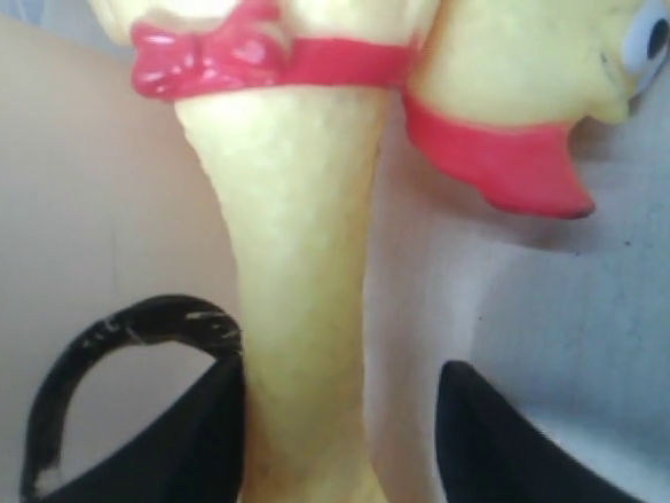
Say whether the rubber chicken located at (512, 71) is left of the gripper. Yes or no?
No
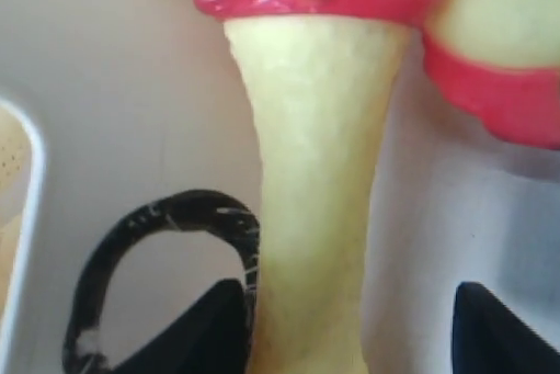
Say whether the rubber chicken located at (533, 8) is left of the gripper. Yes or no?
No
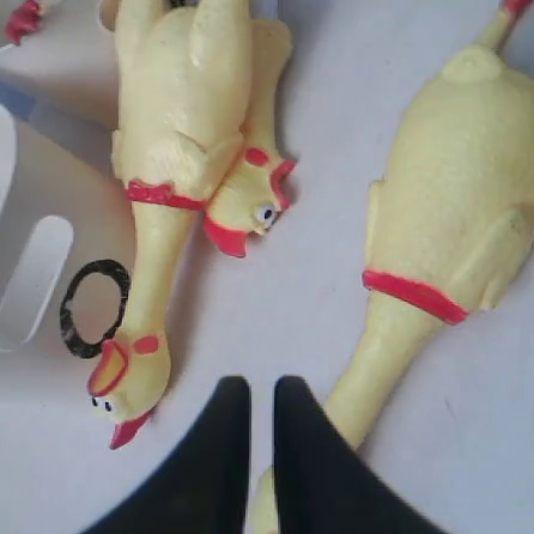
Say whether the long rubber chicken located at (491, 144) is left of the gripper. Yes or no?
No
